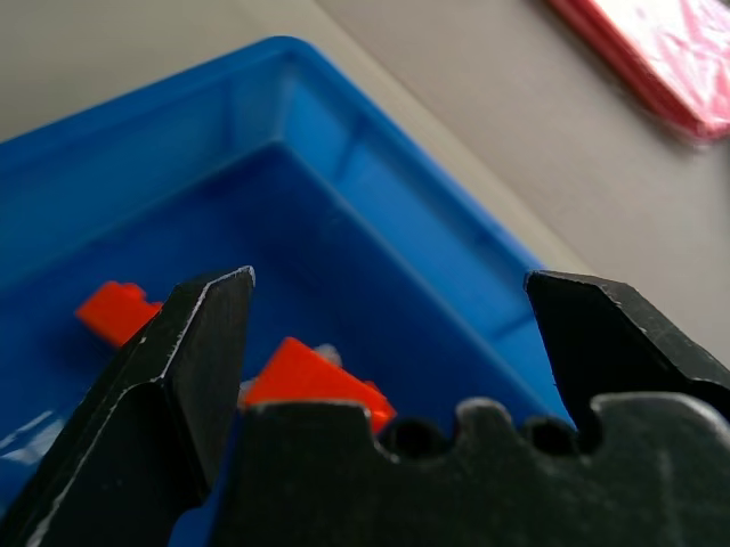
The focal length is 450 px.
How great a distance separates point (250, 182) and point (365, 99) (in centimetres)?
7.2

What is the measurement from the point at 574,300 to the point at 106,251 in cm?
18.5

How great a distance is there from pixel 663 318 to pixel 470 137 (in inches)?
10.49

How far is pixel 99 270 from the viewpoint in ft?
0.615

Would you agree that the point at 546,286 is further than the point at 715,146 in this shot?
No

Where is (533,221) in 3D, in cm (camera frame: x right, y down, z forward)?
(11.3, -3.4, 29.2)

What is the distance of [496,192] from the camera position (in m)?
0.294

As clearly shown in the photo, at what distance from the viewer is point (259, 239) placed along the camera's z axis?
8.65 inches

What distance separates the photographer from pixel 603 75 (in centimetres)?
38.6

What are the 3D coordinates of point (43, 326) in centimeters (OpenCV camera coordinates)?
(-12.3, 2.1, 17.4)

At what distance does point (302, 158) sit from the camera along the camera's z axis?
24.3 centimetres

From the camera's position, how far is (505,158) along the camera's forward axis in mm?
312

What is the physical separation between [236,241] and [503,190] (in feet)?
0.586

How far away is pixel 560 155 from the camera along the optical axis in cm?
33.1

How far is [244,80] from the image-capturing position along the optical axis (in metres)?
0.198

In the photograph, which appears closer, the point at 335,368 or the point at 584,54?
the point at 335,368

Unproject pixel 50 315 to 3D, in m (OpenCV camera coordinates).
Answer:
(-0.122, 0.017, 0.176)

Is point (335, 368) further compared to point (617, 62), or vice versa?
point (617, 62)

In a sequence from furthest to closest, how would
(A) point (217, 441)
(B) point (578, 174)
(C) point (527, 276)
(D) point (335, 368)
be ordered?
(B) point (578, 174) > (D) point (335, 368) > (C) point (527, 276) > (A) point (217, 441)

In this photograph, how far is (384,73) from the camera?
1.025ft

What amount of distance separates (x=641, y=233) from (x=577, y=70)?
0.518ft

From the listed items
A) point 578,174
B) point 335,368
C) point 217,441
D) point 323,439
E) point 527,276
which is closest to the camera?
point 323,439

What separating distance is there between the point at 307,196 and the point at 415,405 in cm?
11.9
